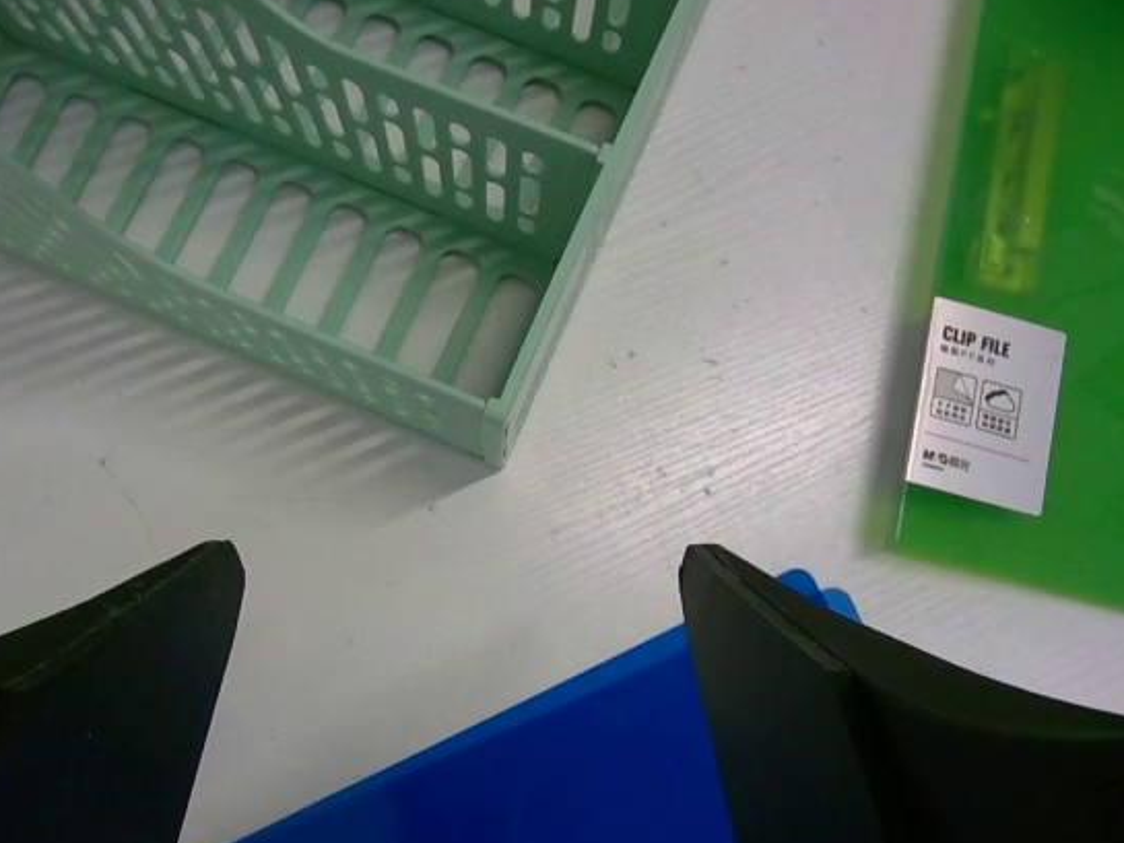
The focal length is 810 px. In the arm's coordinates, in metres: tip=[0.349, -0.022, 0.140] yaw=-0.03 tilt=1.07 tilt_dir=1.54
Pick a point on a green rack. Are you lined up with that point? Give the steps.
Green rack: pixel (446, 122)
Going straight down, the gripper lands at: (476, 591)
Gap right in the picture ~ -0.007 m
Gap up in the picture ~ 0.137 m
Picture right, in the arm's axes = (cos(yaw), sin(yaw)) = (cos(-0.03), sin(-0.03)) = (1.000, -0.030)
Picture up, in the arm's axes = (-sin(yaw), cos(yaw)) = (0.030, 1.000)
Move = gap right * picture right + gap up * picture up = -0.007 * (1.000, -0.030) + 0.137 * (0.030, 1.000) = (-0.003, 0.137) m
New position = tip + move = (0.349, -0.022) + (-0.003, 0.137) = (0.346, 0.115) m
Distance to move = sqrt((-0.003)**2 + 0.137**2) = 0.137 m
Lined up (within 0.02 m)? 0.137 >= 0.02, so no
